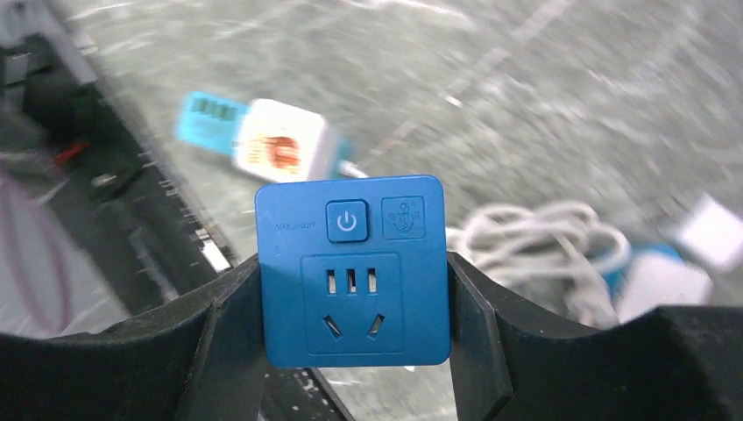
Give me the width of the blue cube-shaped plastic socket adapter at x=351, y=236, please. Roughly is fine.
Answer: around 6 cm
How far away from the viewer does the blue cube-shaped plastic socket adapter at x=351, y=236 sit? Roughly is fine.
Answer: around 11 cm
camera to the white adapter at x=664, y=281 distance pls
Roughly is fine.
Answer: around 29 cm
